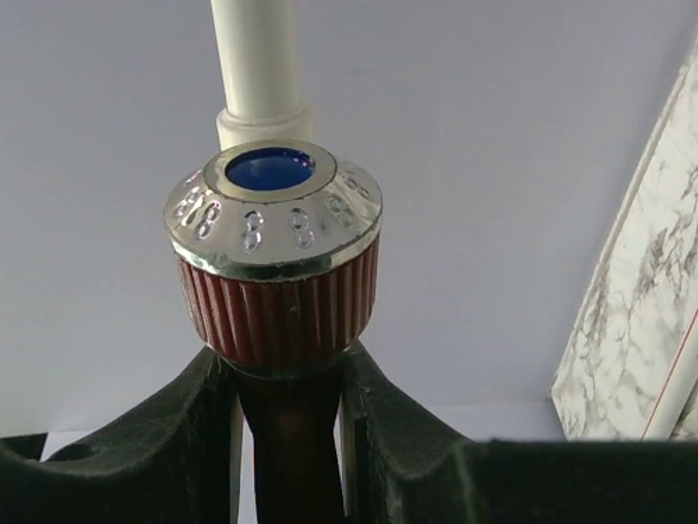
point (404, 412) depth (from camera): 91 mm
depth at point (568, 377): 879 mm
depth to point (62, 440): 967 mm
real distance point (282, 262) to point (62, 440): 1078 mm
point (282, 262) distance from lens: 83 mm
